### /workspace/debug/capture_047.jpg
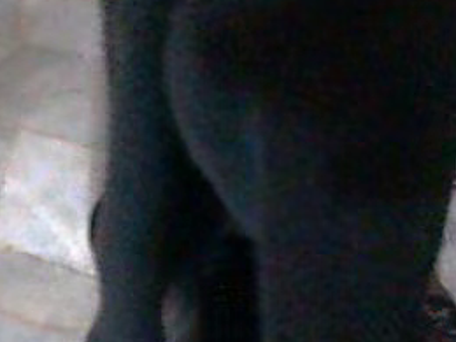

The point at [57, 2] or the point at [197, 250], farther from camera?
It's the point at [57, 2].
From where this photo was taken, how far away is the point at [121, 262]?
It's 3.6 inches away.
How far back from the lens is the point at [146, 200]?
3.3 inches from the camera.
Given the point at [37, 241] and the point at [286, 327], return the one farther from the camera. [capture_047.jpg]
the point at [37, 241]
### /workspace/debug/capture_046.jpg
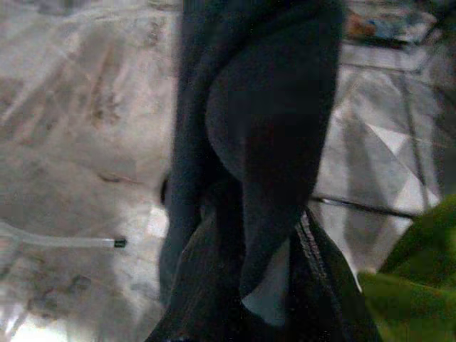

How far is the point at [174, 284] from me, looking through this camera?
Roughly 2.4 inches from the viewpoint.
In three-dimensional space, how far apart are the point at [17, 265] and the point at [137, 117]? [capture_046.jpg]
Roughly 21.8 inches in a straight line.
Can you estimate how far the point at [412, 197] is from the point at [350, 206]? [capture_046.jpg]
The distance is about 6.8 inches.
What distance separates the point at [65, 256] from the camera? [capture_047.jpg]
Estimated at 31.0 inches.
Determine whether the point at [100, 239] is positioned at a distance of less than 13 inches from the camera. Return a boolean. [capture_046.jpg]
false
